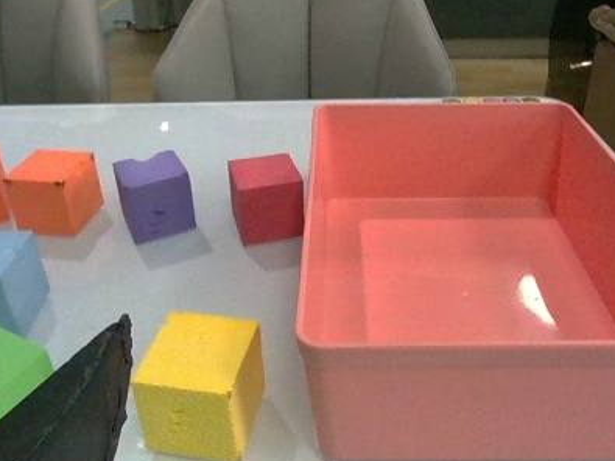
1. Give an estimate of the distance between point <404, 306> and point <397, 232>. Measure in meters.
Approximately 0.101 m.
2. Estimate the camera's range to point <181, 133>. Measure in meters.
Approximately 0.792 m.
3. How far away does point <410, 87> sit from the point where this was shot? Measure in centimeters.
Approximately 99.6 cm.
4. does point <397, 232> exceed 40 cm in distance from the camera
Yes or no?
Yes.
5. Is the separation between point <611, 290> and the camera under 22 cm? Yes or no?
No.
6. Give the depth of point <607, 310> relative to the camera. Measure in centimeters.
Approximately 48.9 cm.
